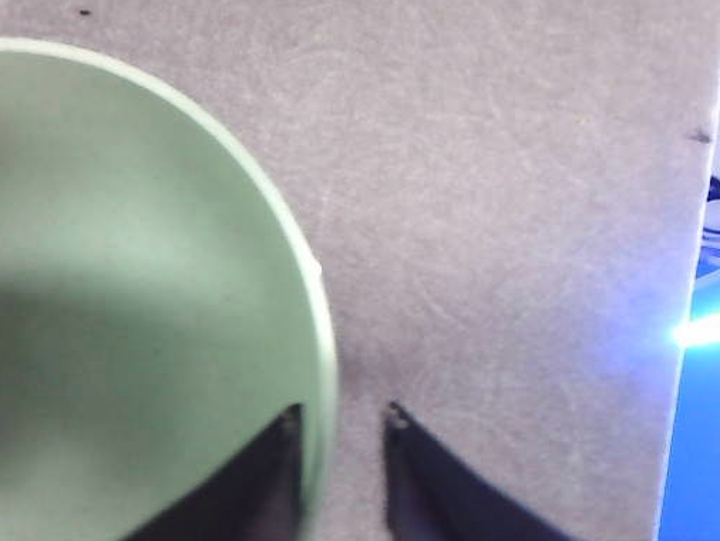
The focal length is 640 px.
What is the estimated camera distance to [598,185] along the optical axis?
0.26 m

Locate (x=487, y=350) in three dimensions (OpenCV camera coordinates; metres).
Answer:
(0.050, 0.031, 0.252)

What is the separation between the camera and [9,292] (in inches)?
7.46

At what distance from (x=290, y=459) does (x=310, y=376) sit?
46 mm

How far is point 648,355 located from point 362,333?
111mm

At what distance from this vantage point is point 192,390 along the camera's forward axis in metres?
0.19

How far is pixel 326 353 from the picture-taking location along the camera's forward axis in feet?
0.50

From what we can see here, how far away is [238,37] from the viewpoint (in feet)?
0.88

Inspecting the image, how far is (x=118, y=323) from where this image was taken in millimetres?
192

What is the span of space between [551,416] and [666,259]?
0.08 m

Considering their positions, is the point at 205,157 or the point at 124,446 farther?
the point at 124,446

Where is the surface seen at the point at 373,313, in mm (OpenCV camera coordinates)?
(5, 17, 254)

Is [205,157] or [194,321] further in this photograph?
[194,321]

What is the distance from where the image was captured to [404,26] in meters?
0.27

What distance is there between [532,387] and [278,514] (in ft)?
0.56

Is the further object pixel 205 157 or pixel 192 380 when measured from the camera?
pixel 192 380

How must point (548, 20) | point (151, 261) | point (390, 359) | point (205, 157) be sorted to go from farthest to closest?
point (548, 20) > point (390, 359) > point (151, 261) > point (205, 157)

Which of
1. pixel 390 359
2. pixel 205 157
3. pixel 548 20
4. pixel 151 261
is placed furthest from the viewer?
pixel 548 20

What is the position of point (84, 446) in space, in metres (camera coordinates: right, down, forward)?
(-0.084, 0.054, 0.194)

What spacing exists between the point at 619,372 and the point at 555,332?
0.03 m

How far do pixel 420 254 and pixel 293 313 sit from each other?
0.10m

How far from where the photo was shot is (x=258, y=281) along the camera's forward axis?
0.17 m

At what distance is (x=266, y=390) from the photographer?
0.17m
